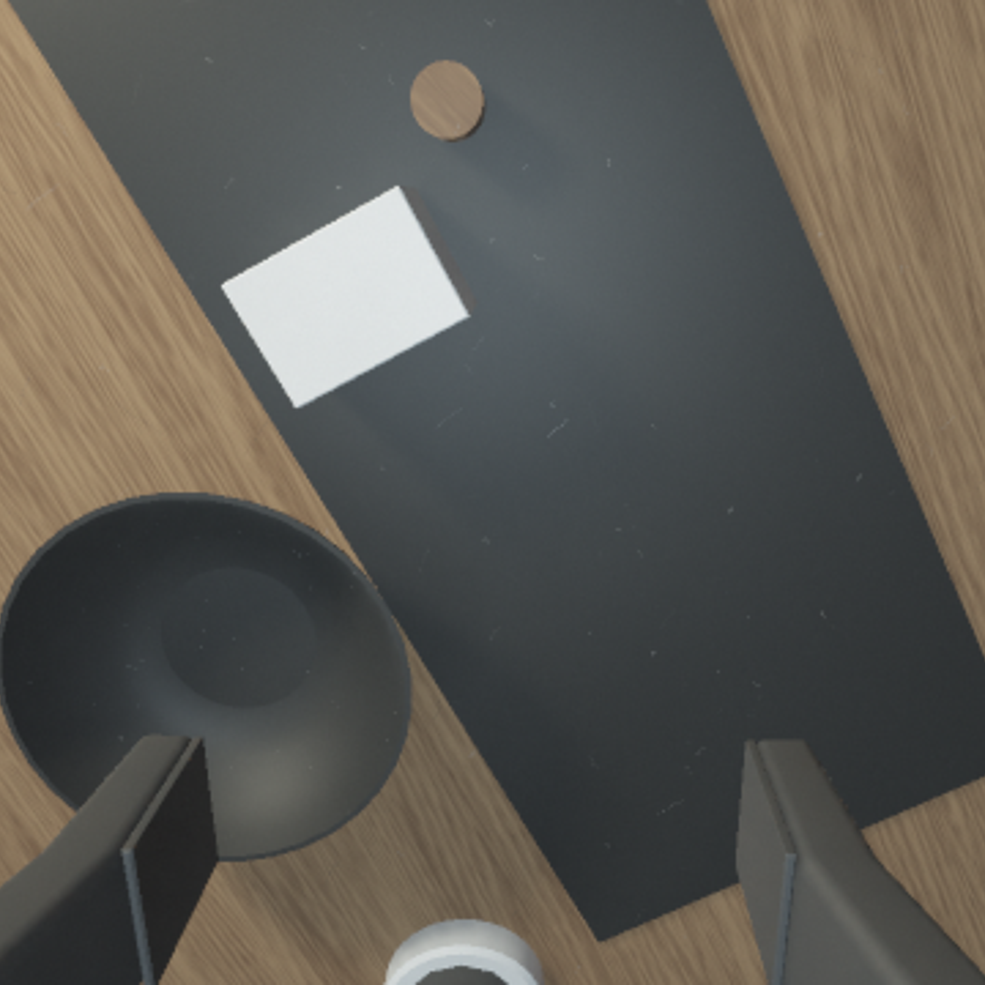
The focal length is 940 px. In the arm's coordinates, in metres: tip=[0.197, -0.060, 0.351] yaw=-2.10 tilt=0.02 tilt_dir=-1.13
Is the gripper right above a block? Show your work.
Block: at (351, 294)
Where the gripper would land: (517, 390)
Offset right in the picture ≈ -0.063 m
Offset up in the picture ≈ 0.049 m
Picture right, in the arm's axes = (cos(yaw), sin(yaw)) = (cos(-2.10), sin(-2.10)) = (-0.505, -0.863)
Picture up, in the arm's axes = (-sin(yaw), cos(yaw)) = (0.863, -0.505)
Move = offset right × picture right + offset up × picture up = -0.063 × (-0.505, -0.863) + 0.049 × (0.863, -0.505) = (0.074, 0.030) m
New position = tip + move = (0.197, -0.060) + (0.074, 0.030) = (0.271, -0.030) m
Distance to move = √(0.074² + 0.030²) = 0.080 m
Lined up (within 0.02 m)? 0.080 ≥ 0.02, so no
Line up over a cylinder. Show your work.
Cylinder: at (447, 102)
Where the gripper would land: (517, 390)
Offset right in the picture ≈ -0.027 m
Offset up in the picture ≈ 0.121 m
Picture right, in the arm's axes = (cos(yaw), sin(yaw)) = (cos(-2.10), sin(-2.10)) = (-0.505, -0.863)
Picture up, in the arm's axes = (-sin(yaw), cos(yaw)) = (0.863, -0.505)
Move = offset right × picture right + offset up × picture up = -0.027 × (-0.505, -0.863) + 0.121 × (0.863, -0.505) = (0.118, -0.038) m
New position = tip + move = (0.197, -0.060) + (0.118, -0.038) = (0.315, -0.098) m
Distance to move = √(0.118² + (-0.038)²) = 0.124 m
Lined up to begin with (within 0.02 m)? 0.124 ≥ 0.02, so no
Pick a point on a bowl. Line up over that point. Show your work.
Bowl: at (209, 663)
Where the gripper would land: (517, 390)
Offset right in the picture ≈ -0.154 m
Offset up in the picture ≈ -0.137 m
Picture right, in the arm's axes = (cos(yaw), sin(yaw)) = (cos(-2.10), sin(-2.10)) = (-0.505, -0.863)
Picture up, in the arm's axes = (-sin(yaw), cos(yaw)) = (0.863, -0.505)
Move = offset right × picture right + offset up × picture up = -0.154 × (-0.505, -0.863) + (-0.137) × (0.863, -0.505) = (-0.040, 0.202) m
New position = tip + move = (0.197, -0.060) + (-0.040, 0.202) = (0.157, 0.142) m
Distance to move = √((-0.040)² + 0.202²) = 0.206 m
Lined up to begin with (within 0.02 m)? 0.206 ≥ 0.02, so no
